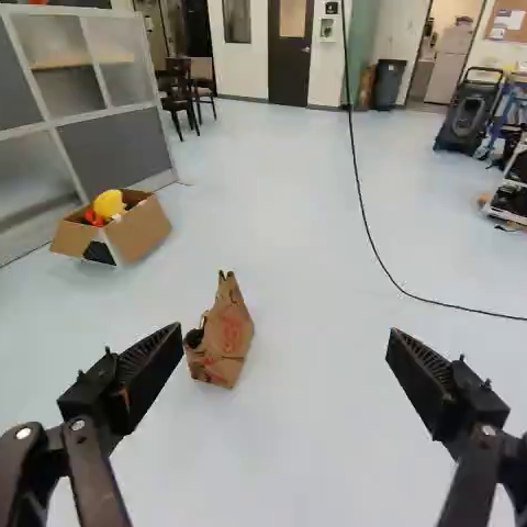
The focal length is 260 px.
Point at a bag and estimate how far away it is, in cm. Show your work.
Position in the image: (221, 335)
Opposite edges: (203, 381), (239, 284)
Span in pixels = sqrt((239 - 203)^2 + (381 - 284)^2) = 103 px
Actual span: about 40.9 cm
Depth = focal length * actual span / span in pixels = 260 * 40.9 / 103 = 103.2 cm
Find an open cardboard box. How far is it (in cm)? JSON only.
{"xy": [112, 228], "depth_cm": 143.8}
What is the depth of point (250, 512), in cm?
75.9
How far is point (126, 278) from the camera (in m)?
1.552
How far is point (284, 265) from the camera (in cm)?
166.1
